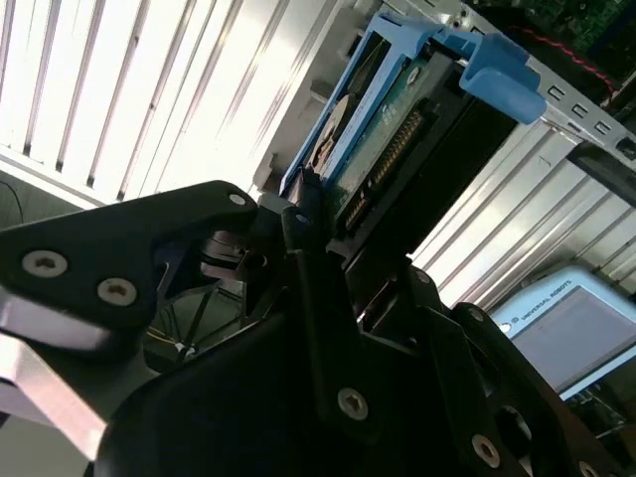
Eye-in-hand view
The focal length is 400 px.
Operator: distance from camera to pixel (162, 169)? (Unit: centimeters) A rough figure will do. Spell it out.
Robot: Forty-nine centimetres.
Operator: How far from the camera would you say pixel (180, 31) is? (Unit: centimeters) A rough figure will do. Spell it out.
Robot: Forty-one centimetres.
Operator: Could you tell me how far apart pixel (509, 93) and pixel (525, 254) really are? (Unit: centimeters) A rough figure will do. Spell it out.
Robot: Fifty centimetres.
